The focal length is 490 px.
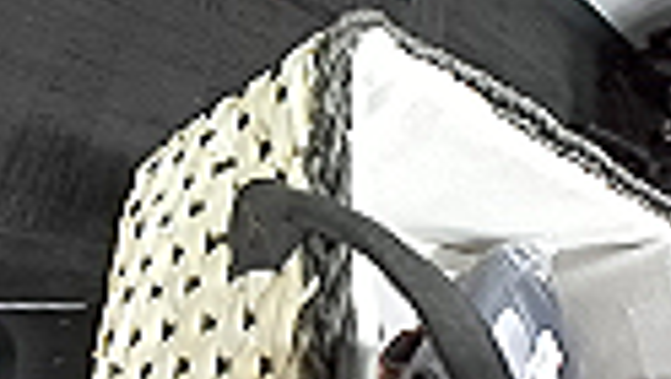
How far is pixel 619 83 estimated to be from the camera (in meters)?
2.03

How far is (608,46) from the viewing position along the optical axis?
1.95 metres

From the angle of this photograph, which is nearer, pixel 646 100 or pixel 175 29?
pixel 175 29

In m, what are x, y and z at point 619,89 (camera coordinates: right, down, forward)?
(1.232, -0.435, 2.037)

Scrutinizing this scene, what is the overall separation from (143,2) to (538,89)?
4.286ft

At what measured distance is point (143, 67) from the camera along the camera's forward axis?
852mm

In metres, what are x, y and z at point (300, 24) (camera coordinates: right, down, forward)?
(-0.077, -0.369, 1.081)

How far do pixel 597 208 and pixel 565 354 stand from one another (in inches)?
4.94

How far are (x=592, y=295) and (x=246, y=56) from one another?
78.6 cm

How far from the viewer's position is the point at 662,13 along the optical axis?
1.75m

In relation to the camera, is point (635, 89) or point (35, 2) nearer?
point (35, 2)

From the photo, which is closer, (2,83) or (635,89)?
(2,83)

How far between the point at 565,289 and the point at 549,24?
5.436ft

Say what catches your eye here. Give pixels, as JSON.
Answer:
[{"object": "dark loop handle", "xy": [316, 230]}, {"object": "basket", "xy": [219, 305]}]

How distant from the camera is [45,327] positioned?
0.71m

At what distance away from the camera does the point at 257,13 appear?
1012 millimetres

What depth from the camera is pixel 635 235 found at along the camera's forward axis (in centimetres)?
39.0

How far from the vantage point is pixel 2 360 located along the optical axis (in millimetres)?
673
